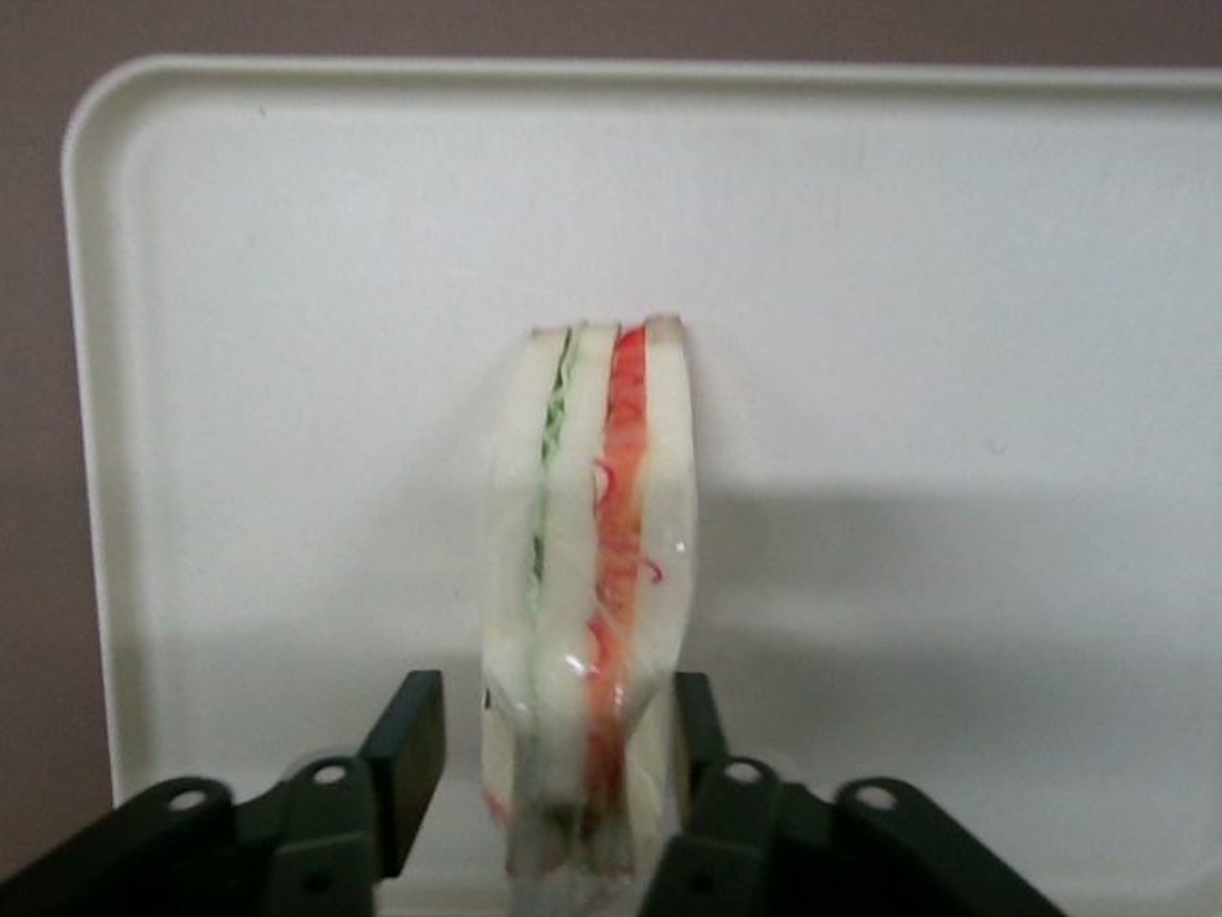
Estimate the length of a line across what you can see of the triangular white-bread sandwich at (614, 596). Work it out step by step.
True span: about 4.2 cm
Endpoints: (492, 591), (690, 600)
Apparent span = sqrt((690 - 492)^2 + (600 - 591)^2) = 198 px
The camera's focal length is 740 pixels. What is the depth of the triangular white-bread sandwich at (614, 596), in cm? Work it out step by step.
Depth = focal length * true span / apparent span = 740 * 4.2 / 198 = 15.7 cm
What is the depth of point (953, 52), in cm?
21.7
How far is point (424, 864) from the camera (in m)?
0.251
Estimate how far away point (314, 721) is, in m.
0.245
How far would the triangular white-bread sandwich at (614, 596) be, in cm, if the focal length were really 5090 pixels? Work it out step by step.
Depth = focal length * true span / apparent span = 5090 * 4.2 / 198 = 108.0 cm
